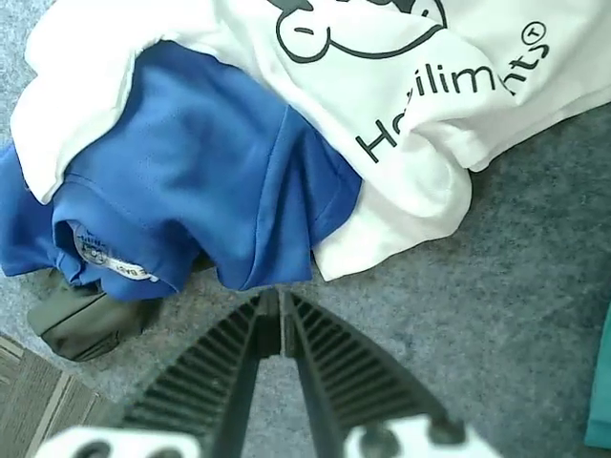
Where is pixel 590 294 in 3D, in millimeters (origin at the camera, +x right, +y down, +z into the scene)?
(160, 36, 242)

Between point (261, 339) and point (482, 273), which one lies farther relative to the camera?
point (482, 273)

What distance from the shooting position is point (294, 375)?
0.272 meters

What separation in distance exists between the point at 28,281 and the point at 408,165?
0.852 ft

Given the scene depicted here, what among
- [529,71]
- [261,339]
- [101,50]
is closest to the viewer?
[261,339]

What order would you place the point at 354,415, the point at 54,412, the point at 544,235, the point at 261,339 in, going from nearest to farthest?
the point at 354,415 < the point at 261,339 < the point at 544,235 < the point at 54,412

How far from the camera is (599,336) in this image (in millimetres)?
243

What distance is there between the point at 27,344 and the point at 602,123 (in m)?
0.382

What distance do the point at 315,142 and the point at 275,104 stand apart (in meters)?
0.028

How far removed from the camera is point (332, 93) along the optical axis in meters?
0.222

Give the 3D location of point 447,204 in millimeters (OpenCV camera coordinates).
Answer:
(73, -13, 220)

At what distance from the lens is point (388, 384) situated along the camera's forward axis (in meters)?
0.090

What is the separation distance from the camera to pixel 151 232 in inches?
7.49

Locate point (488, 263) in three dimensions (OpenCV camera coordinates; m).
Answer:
(0.106, 0.019, 0.249)

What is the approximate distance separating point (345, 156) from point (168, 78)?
0.093 meters

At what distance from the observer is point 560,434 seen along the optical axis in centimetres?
25.1

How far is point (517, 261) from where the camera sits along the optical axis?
24.6 centimetres

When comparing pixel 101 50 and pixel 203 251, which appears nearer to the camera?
pixel 101 50

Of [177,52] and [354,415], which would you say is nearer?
[354,415]

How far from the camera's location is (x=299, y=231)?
234 millimetres

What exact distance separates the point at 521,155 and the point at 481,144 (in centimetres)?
3.9

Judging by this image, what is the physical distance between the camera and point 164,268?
0.206 meters

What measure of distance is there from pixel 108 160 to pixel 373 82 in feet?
0.437
